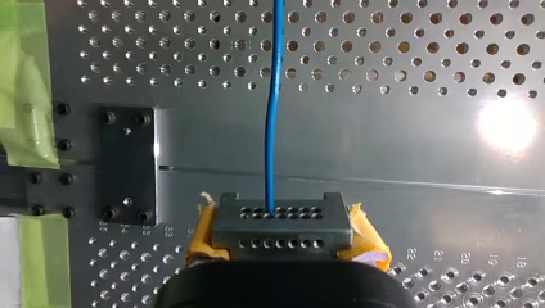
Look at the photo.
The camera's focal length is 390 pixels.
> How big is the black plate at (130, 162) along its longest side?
98mm
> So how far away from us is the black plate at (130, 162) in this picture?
322mm
